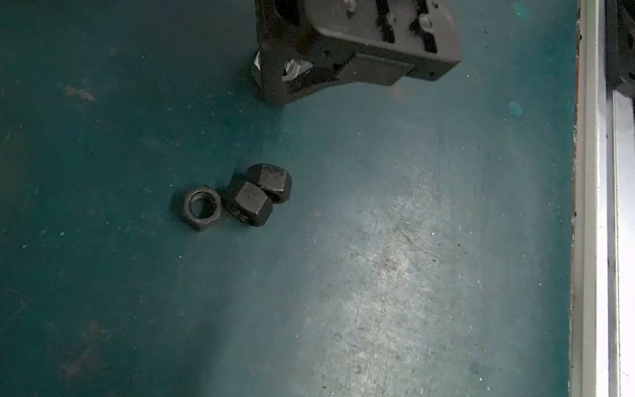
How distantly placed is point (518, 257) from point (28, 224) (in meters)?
0.259

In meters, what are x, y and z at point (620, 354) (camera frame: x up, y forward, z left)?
(-0.093, 0.253, -0.193)

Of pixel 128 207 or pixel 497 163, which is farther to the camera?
pixel 497 163

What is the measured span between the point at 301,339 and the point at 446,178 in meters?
0.126

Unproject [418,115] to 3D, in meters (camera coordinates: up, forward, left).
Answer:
(0.049, 0.251, -0.063)

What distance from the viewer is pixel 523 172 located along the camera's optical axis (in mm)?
268

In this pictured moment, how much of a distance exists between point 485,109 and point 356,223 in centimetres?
12.7

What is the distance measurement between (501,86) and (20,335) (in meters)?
0.302

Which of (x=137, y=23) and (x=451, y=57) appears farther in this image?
(x=137, y=23)

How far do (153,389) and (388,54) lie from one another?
157mm

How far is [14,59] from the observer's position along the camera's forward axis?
18.6 cm

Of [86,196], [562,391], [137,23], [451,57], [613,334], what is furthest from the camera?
[613,334]

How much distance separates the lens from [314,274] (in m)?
0.205

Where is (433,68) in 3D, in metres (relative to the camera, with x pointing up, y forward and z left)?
(0.047, 0.156, -0.045)

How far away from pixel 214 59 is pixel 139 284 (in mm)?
114

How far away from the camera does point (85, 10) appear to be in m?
0.203

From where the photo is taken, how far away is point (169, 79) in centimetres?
20.7

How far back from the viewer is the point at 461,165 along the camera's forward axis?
25.2 centimetres

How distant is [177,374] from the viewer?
0.175 meters

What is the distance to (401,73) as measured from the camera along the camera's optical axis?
6.15 inches

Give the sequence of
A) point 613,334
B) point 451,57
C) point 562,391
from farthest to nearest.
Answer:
point 613,334, point 562,391, point 451,57

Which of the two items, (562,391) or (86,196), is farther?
(562,391)

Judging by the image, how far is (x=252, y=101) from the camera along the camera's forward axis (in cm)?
21.8
